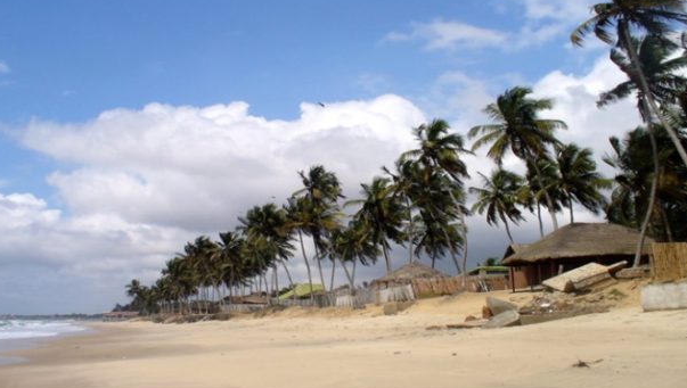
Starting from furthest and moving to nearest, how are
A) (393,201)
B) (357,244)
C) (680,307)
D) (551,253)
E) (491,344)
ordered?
(357,244), (393,201), (551,253), (680,307), (491,344)

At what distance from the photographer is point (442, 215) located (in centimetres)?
4583

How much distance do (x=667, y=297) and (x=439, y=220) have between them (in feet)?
109

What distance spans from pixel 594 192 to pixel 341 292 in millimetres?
24018

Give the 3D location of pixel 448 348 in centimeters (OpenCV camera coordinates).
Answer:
(194, 287, 996)

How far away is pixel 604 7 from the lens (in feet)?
64.1

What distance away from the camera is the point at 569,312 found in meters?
14.1

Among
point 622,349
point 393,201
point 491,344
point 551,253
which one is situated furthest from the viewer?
point 393,201

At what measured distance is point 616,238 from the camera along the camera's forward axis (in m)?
27.9

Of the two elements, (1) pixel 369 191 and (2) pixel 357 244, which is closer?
(1) pixel 369 191

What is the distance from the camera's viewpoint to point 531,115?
99.8ft

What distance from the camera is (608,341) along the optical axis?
30.0ft

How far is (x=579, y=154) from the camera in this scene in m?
33.9

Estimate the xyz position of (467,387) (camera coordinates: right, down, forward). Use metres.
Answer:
(1.44, 2.25, 6.25)

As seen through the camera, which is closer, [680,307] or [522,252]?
[680,307]

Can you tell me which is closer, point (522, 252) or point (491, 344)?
point (491, 344)

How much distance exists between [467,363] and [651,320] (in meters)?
5.76

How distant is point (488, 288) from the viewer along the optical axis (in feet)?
110

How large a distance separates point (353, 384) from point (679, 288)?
31.1ft

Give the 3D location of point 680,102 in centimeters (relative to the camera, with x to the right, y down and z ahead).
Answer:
(1351, -365, 2165)

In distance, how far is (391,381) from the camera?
6918 millimetres

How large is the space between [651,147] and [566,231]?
20.5ft

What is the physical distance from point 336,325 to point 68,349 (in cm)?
1078
